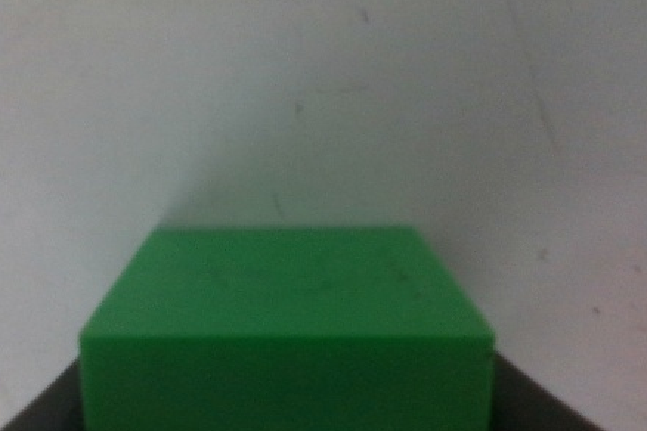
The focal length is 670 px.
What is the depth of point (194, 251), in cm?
11.7
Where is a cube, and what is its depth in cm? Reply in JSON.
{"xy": [285, 346], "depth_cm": 8.5}
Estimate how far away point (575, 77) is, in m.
0.118
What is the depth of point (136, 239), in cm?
12.8
